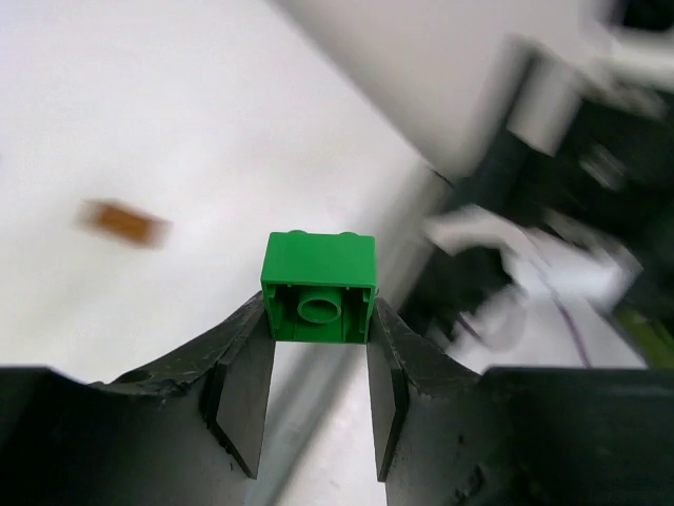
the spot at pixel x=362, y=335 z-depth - 14.7 cm
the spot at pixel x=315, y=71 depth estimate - 66.7 cm
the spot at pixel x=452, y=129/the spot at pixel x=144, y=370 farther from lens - the spot at pixel x=452, y=129
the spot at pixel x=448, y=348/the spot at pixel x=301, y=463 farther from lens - the spot at pixel x=448, y=348
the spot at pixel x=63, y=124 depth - 43.1 cm
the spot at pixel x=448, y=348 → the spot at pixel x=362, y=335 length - 48.2 cm
